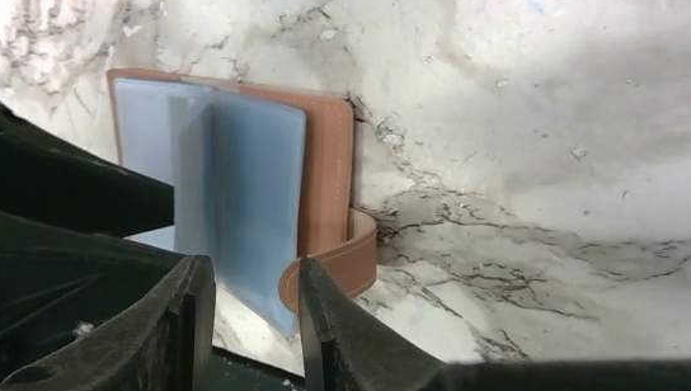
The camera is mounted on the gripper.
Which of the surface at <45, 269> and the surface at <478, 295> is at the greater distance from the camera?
surface at <478, 295>

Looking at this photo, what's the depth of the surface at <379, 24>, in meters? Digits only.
0.187

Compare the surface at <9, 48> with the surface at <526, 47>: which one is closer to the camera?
surface at <526, 47>

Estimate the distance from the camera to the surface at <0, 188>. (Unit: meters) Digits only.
0.198

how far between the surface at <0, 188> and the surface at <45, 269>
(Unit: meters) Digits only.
0.060

